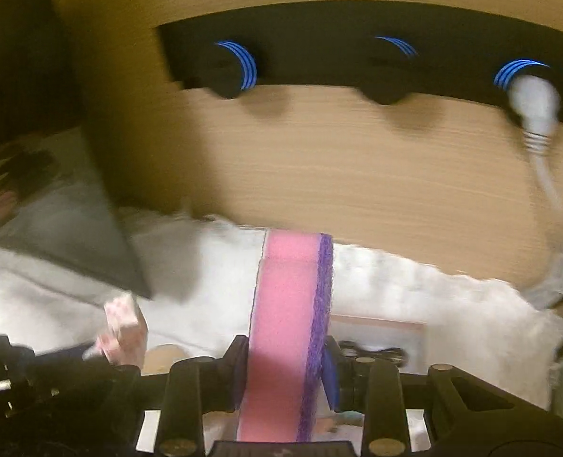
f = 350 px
From the surface at 272,365 to the surface at 529,10 it is 31.6 cm.
Going straight from the surface at 147,125 to the surface at 382,262 covers 35.4 cm.
The actual distance between the surface at 178,312 and the surface at 259,163 is close to 24.1 cm.
Of the surface at 272,365 and the surface at 147,125, the lower depth value goes to the surface at 272,365.
From the look of it, the surface at 382,262 is 42.6 cm from the camera.
